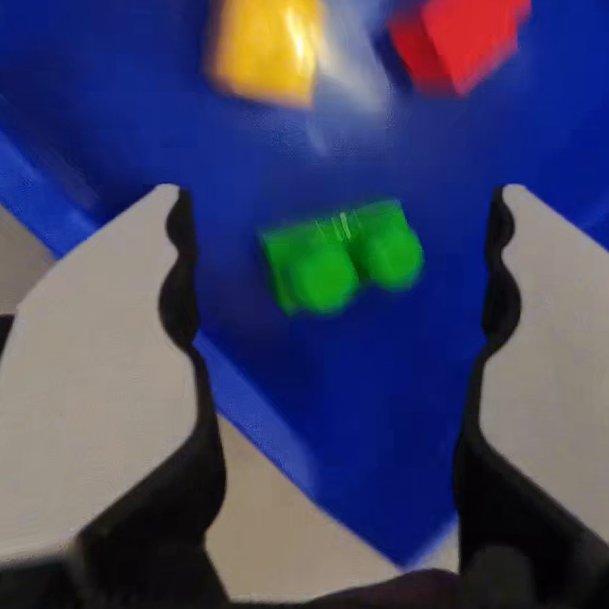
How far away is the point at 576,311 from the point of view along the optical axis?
0.089 metres

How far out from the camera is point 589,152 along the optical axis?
0.291 m

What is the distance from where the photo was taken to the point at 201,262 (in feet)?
0.862

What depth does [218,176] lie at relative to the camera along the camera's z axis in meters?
0.252

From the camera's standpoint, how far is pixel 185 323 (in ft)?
0.332

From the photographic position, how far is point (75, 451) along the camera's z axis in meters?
0.074

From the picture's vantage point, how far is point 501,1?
233 mm

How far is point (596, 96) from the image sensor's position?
0.303m

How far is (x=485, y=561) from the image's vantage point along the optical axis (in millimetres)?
61
